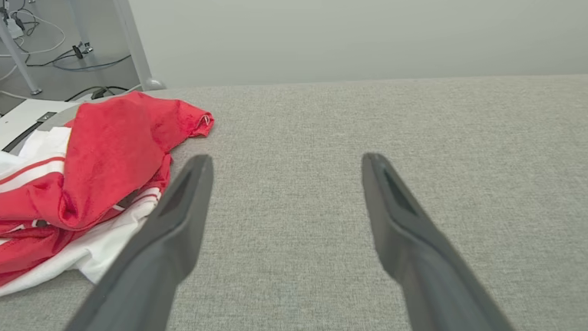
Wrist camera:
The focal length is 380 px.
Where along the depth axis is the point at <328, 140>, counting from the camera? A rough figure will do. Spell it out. fourteen inches
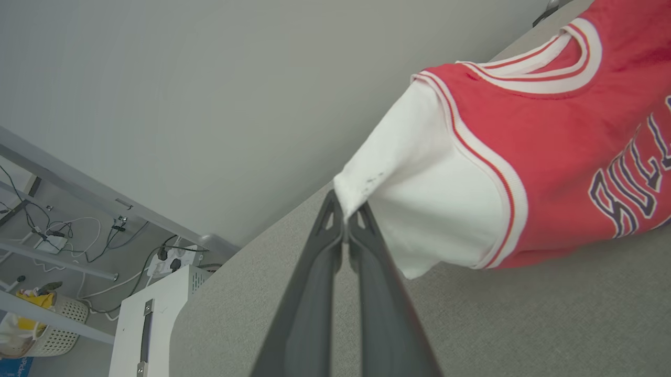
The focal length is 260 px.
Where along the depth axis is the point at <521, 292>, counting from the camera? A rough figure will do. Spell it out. ten inches
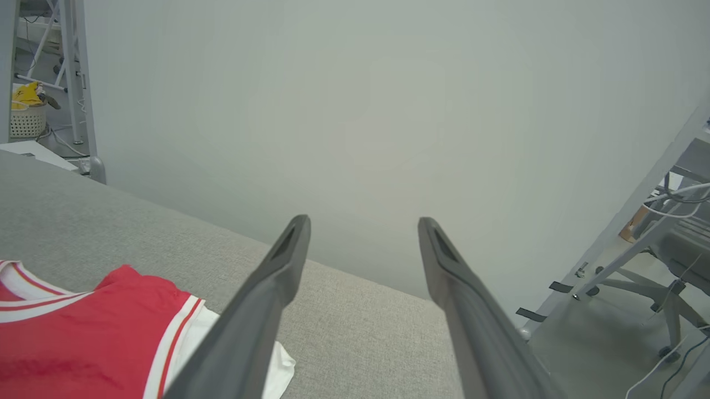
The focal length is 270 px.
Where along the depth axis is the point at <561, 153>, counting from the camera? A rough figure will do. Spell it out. eighteen inches
